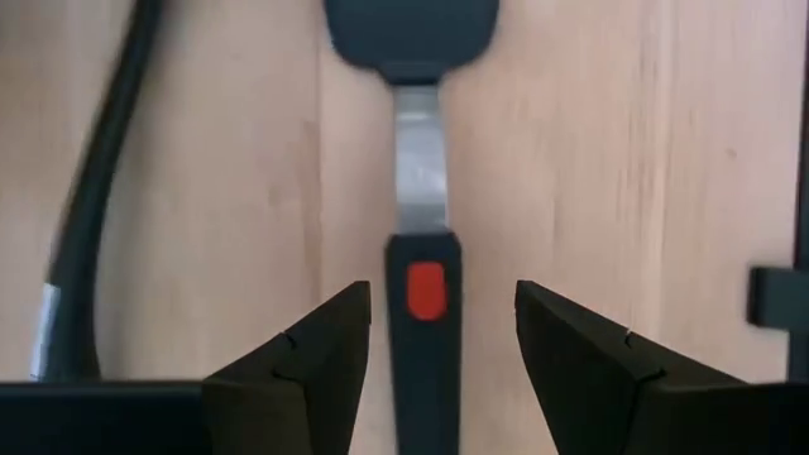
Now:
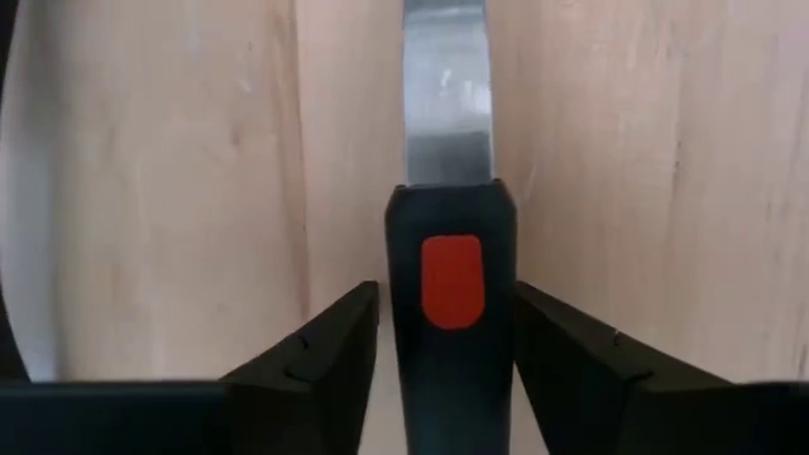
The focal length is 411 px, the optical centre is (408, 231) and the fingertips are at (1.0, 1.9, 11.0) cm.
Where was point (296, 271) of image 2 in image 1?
[312, 284]
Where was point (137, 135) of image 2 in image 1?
[201, 195]
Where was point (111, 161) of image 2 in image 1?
[180, 211]
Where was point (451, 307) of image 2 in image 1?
[425, 307]
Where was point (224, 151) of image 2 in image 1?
[264, 206]
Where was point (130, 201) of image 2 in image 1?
[190, 238]
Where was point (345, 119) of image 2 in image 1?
[352, 187]
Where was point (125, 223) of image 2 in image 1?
[184, 252]
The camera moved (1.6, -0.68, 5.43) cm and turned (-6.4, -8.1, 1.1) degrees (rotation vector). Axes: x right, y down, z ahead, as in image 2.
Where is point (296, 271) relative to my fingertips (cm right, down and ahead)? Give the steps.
Same point in image 1: (312, 284)
Lens distortion: small
With the camera's turn undone = (312, 284) rotated by (6.4, 8.1, -1.1) degrees = (373, 238)
Parallax in x = 373 - 296 = 77 px
Pixels from centre = 373 - 408 = -35 px
Depth = (focal length * move right - pixels from centre * move ahead) / parallax = (411 * 1.6 - (-35) * 5.43) / 77 = (657.6 - (-190.05)) / 77 = 847.65 / 77 = 11.0 cm
Right of the camera = (x - centre x) * depth / focal length = (296 - 408) * 11.0 / 411 = -3.0 cm
Down from the camera = (y - centre y) * depth / focal length = (271 - 231) * 11.0 / 411 = 1.1 cm
From the fingertips = (right, down, depth) - fingertips = (-3.0, 1.1, 11.0) - (1.0, 1.9, 11.0) = (-4.0, -0.8, 0.0) cm
Between the fingers? maybe
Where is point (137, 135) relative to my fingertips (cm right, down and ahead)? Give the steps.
Same point in image 1: (201, 195)
Lens distortion: small
With the camera's turn undone = (201, 195) rotated by (6.4, 8.1, -1.1) degrees = (266, 155)
Parallax in x = 266 - 137 = 129 px
Pixels from centre = 266 - 408 = -142 px
Depth = (focal length * move right - pixels from centre * move ahead) / parallax = (411 * 1.6 - (-142) * 5.43) / 129 = (657.6 - (-771.06)) / 129 = 1428.66 / 129 = 11.1 cm
Right of the camera = (x - centre x) * depth / focal length = (137 - 408) * 11.1 / 411 = -7.3 cm
Down from the camera = (y - centre y) * depth / focal length = (135 - 231) * 11.1 / 411 = -2.6 cm
From the fingertips = (right, down, depth) - fingertips = (-7.3, -2.6, 11.1) - (1.0, 1.9, 11.0) = (-8.3, -4.5, 0.1) cm
Between the fingers? no
